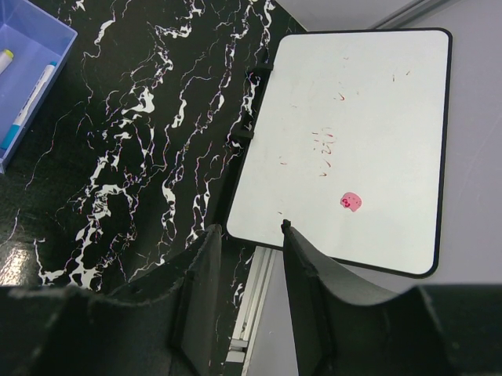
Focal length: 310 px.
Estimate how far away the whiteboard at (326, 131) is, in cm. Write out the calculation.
Physical size ≈ 29.3 cm
Edges: (256, 118), (442, 155)
Size in pixels = sqrt((442 - 256)^2 + (155 - 118)^2) = 190 px
Distance from the camera = focal length * physical size / size in pixels = 310 * 29.3 / 190 = 47.8 cm
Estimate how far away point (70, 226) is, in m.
0.38
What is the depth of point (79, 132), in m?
0.40
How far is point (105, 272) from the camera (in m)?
0.40
